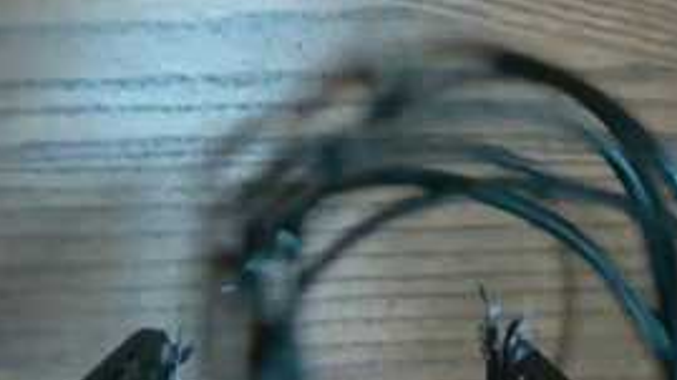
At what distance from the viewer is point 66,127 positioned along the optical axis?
0.222m

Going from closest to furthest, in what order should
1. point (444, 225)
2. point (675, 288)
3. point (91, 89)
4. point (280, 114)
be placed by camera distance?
point (91, 89), point (280, 114), point (444, 225), point (675, 288)

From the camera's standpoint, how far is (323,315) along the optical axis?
255 mm

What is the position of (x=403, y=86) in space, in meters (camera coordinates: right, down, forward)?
(0.021, -0.033, 0.258)

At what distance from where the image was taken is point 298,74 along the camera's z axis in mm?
244

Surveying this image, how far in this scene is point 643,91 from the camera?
0.292 meters

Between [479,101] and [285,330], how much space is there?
9.5 centimetres

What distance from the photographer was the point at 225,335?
0.244 metres

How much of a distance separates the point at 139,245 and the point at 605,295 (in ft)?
0.534

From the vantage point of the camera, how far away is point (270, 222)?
24.6cm

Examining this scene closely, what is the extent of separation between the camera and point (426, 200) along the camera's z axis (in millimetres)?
264

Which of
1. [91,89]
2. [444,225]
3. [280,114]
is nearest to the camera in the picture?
[91,89]

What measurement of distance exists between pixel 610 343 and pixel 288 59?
0.506 ft

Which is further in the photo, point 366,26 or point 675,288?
point 675,288

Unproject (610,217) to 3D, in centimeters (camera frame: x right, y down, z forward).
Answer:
(9.6, 0.9, 29.1)

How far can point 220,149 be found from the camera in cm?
23.8

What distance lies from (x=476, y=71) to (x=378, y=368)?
0.327ft

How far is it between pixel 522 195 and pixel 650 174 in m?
0.055

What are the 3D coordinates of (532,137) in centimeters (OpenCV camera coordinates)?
(6.6, -1.8, 27.7)

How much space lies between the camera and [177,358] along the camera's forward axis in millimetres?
240

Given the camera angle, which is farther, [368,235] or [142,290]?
[368,235]

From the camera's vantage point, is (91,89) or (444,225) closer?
(91,89)
